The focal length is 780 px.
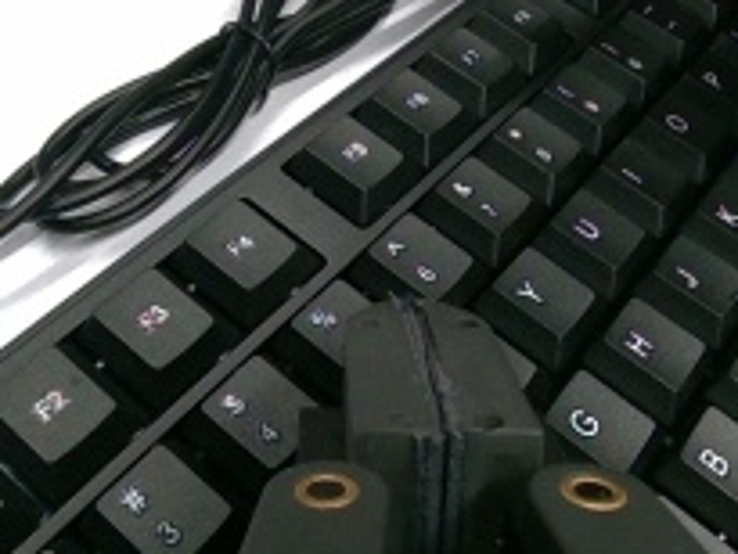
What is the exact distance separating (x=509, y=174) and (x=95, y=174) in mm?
80

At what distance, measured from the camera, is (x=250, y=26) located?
17.4 cm

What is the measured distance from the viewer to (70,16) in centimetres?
18.4

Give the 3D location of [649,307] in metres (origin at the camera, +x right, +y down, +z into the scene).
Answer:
(0.047, 0.005, 0.133)

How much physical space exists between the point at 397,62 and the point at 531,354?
69 mm

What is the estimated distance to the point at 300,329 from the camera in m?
0.119

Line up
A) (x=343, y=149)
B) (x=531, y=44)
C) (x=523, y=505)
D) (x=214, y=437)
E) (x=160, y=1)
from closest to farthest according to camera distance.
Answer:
(x=523, y=505) < (x=214, y=437) < (x=343, y=149) < (x=531, y=44) < (x=160, y=1)

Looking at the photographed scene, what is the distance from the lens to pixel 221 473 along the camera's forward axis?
0.109 m

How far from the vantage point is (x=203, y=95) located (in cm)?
16.0

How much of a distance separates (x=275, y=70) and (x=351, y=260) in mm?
62

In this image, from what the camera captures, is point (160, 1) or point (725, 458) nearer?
point (725, 458)

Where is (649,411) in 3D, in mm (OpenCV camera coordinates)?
(44, 21, 123)

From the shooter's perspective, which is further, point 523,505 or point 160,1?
point 160,1

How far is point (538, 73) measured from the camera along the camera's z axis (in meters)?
0.167

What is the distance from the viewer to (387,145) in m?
0.143

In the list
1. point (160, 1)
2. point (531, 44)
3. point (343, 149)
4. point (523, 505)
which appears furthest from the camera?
point (160, 1)

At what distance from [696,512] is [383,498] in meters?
0.069

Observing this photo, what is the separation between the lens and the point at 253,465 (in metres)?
0.106

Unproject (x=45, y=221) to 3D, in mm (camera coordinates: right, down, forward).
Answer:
(-61, -10, 145)

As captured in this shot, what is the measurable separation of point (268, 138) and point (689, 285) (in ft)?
0.296

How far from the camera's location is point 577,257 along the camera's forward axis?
13.7 centimetres

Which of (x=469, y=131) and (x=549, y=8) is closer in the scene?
(x=469, y=131)
